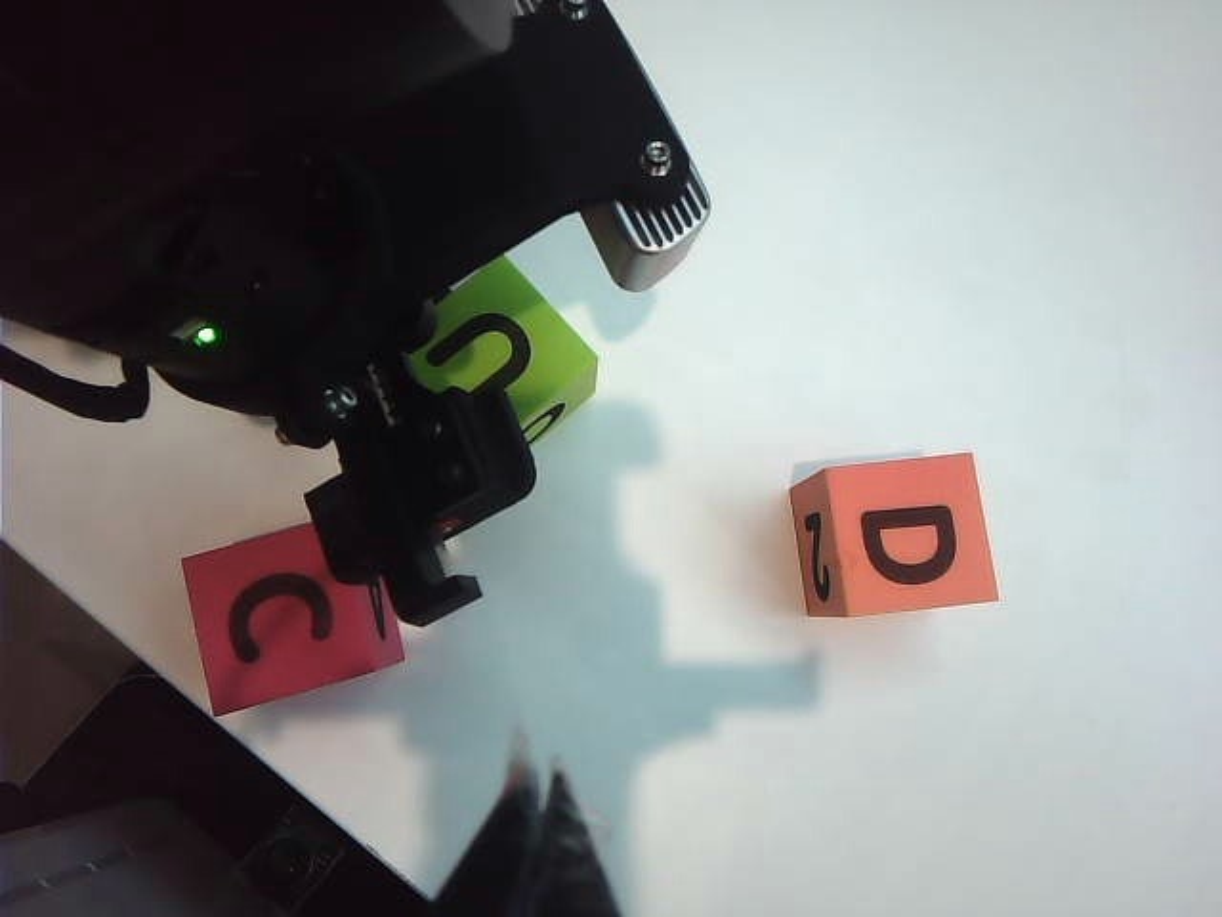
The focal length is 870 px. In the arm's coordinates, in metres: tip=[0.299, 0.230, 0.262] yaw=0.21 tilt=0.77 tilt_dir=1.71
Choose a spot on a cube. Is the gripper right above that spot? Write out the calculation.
Cube: pixel (281, 631)
Spot straight below the gripper: (561, 689)
Error right in the image: about -0.088 m
Error up in the image: about 0.019 m
Image right, in the arm's axes = (cos(yaw), sin(yaw)) = (cos(0.21), sin(0.21)) = (0.978, 0.208)
Image up, in the arm's axes = (-sin(yaw), cos(yaw)) = (-0.208, 0.978)
Move = error right * image right + error up * image up = -0.088 * (0.978, 0.208) + 0.019 * (-0.208, 0.978) = (-0.090, 0.000) m
Target = tip + move = (0.299, 0.230) + (-0.090, 0.000) = (0.209, 0.230) m
Length of the move = sqrt((-0.090)^2 + 0.000^2) = 0.090 m
Lined up (within 0.02 m)? 0.090 >= 0.02, so no
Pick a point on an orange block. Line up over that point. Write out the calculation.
Orange block: pixel (892, 539)
Spot straight below the gripper: (561, 689)
Error right in the image: about 0.108 m
Error up in the image: about 0.053 m
Image right, in the arm's axes = (cos(yaw), sin(yaw)) = (cos(0.21), sin(0.21)) = (0.978, 0.208)
Image up, in the arm's axes = (-sin(yaw), cos(yaw)) = (-0.208, 0.978)
Move = error right * image right + error up * image up = 0.108 * (0.978, 0.208) + 0.053 * (-0.208, 0.978) = (0.095, 0.074) m
Target = tip + move = (0.299, 0.230) + (0.095, 0.074) = (0.394, 0.304) m
Length of the move = sqrt(0.095^2 + 0.074^2) = 0.120 m
Already lined up (within 0.02 m)? 0.120 >= 0.02, so no
